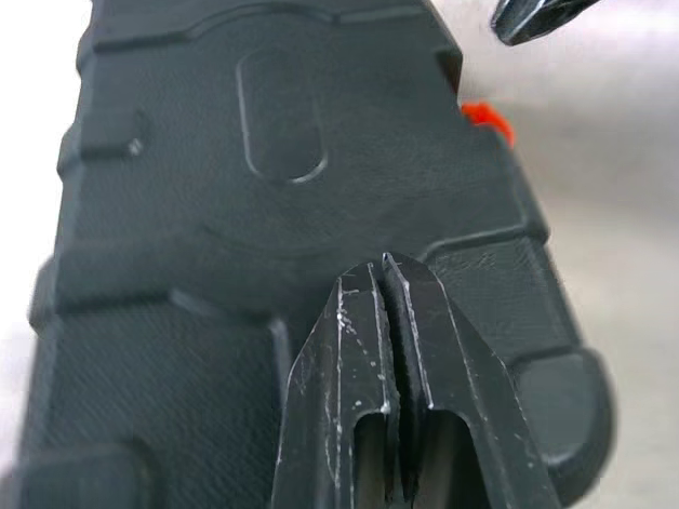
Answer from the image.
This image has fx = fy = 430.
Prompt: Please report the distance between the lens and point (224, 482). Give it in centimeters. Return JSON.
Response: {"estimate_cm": 8.0}

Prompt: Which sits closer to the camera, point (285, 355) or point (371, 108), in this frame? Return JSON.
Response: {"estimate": "point (285, 355)"}

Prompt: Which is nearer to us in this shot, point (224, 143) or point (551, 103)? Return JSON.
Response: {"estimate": "point (224, 143)"}

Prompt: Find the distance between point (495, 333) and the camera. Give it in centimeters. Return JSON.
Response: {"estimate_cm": 10.0}

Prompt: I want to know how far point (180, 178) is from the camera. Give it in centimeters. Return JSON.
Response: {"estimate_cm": 11.8}

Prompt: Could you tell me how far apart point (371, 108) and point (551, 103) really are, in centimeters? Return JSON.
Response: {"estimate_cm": 13.4}

